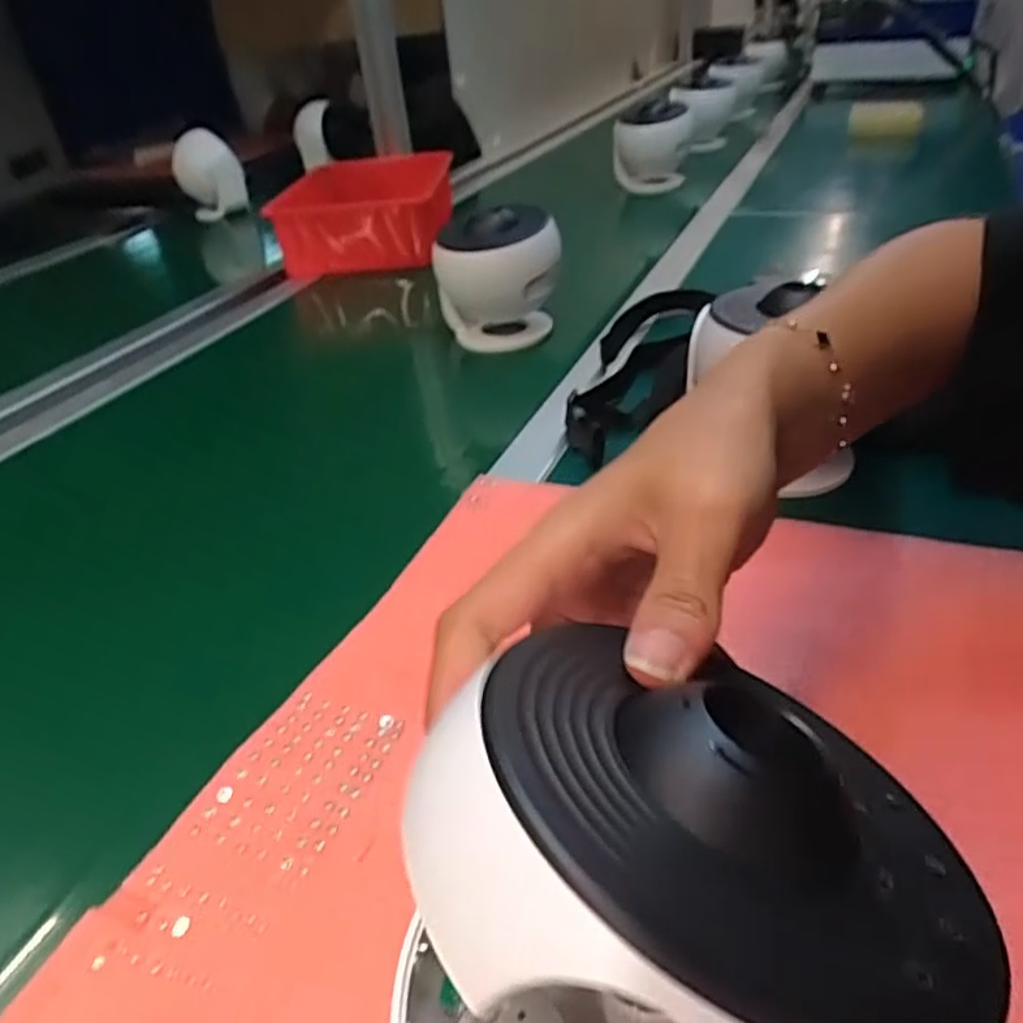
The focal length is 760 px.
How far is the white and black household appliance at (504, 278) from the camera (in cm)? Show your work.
Opposite edges: (499, 205), (498, 353)
Physical size ≈ 14.0 cm
Size in the image = √((499 − 498)² + (353 − 205)²) = 148 px
Distance = focal length × physical size ÷ size in the image = 760 × 14.0 ÷ 148 = 71.9 cm
